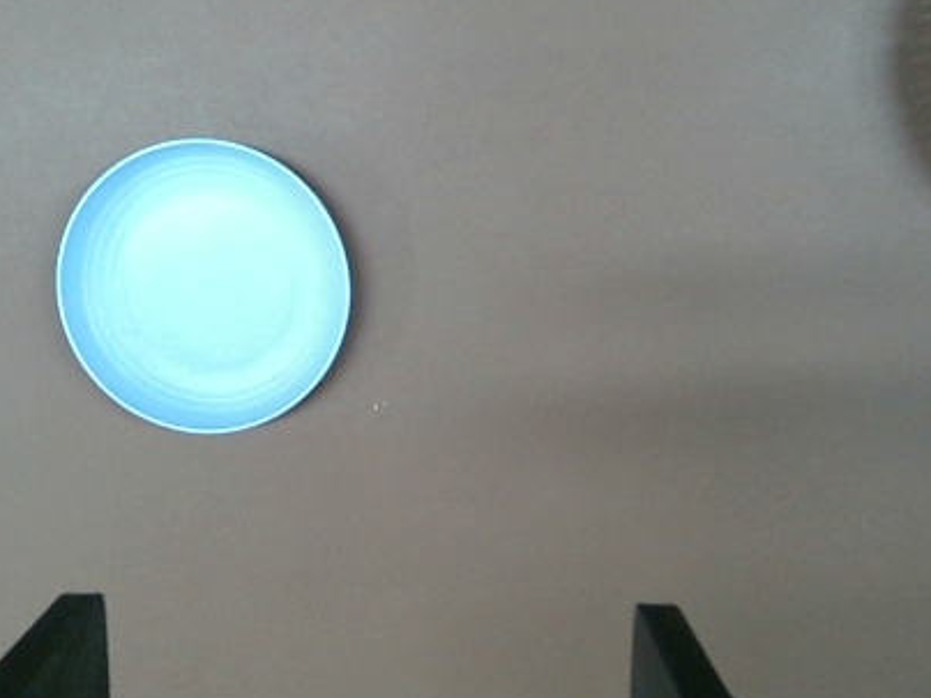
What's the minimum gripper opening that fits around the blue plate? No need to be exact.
20 cm
